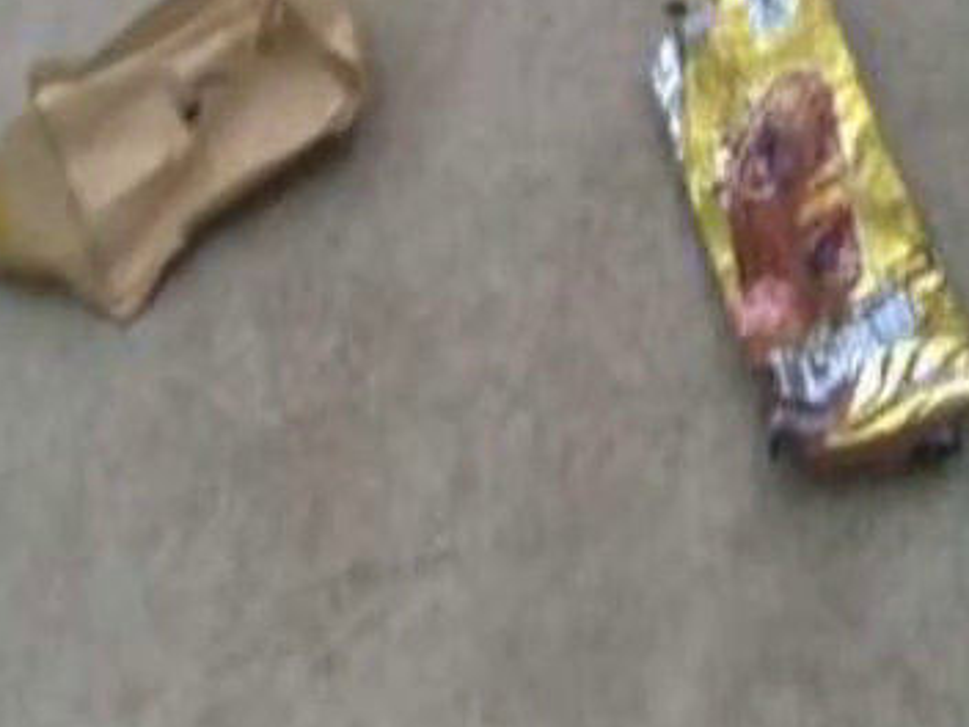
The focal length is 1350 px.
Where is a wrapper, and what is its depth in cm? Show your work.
Pixel: (821, 188)
Edge pixels: (698, 242), (896, 161)
Span in the image = sqrt((896 - 698)^2 + (242 - 161)^2) = 214 px
True span: about 7.5 cm
Depth = focal length * true span / span in the image = 1350 * 7.5 / 214 = 47.3 cm
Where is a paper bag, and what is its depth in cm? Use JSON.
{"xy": [188, 111], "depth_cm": 54.8}
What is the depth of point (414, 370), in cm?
50.0
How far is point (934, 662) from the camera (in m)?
0.398
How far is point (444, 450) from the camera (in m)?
0.477
